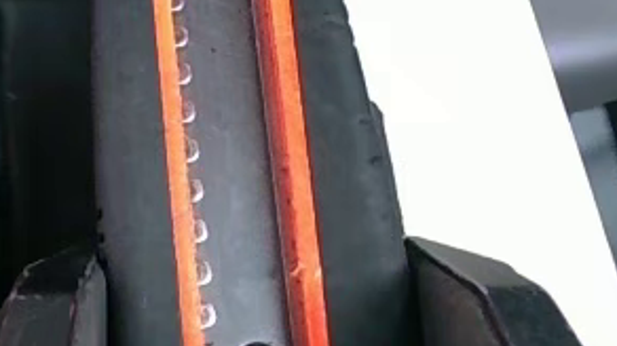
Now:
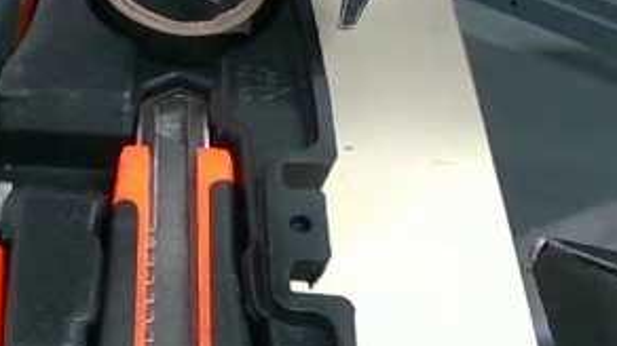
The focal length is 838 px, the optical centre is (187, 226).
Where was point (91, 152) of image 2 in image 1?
out of view
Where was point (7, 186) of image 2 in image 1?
out of view
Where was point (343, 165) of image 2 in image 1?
out of view
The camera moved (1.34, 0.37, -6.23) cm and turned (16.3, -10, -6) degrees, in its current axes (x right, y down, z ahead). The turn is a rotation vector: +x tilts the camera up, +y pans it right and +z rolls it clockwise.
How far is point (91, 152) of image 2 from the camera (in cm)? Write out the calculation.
In image 1: out of view, so can't triangulate
Depth by eye ≈ 21.8 cm
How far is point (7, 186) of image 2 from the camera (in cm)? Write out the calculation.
In image 1: out of view, so can't triangulate
Depth by eye ≈ 20.3 cm
